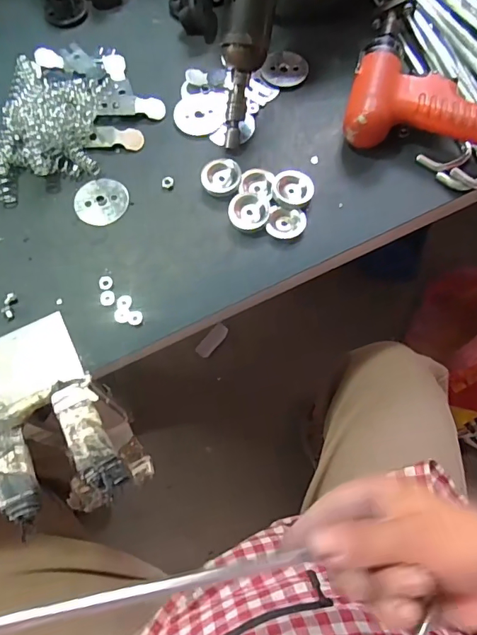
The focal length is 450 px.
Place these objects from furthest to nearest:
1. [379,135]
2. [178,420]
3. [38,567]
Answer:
[178,420], [38,567], [379,135]

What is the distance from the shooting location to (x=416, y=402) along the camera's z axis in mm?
478

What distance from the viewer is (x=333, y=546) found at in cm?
22.9

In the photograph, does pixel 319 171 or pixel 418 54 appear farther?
pixel 418 54

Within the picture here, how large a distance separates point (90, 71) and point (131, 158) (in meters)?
0.111

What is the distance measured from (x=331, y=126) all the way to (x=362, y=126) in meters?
0.049

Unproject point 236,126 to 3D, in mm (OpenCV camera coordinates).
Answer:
(-2, -171, 401)

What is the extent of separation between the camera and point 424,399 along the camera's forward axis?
1.566 ft

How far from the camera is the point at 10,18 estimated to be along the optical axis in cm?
47.2

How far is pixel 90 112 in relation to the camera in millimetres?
414

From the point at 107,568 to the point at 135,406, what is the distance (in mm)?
382

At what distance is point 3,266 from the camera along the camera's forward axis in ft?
1.213

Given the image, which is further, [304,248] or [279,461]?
[279,461]

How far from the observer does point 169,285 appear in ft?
1.202

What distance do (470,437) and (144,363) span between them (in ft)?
2.035

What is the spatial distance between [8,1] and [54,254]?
318 millimetres

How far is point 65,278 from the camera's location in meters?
0.366

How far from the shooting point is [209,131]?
0.423 metres

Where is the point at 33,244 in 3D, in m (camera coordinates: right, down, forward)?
(-0.174, -0.062, 0.378)

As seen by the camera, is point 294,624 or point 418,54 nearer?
point 294,624

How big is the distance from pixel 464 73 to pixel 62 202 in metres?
0.415

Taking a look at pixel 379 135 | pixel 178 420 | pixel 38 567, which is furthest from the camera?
pixel 178 420

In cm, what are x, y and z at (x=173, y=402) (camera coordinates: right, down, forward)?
(-12.8, 16.9, 88.3)
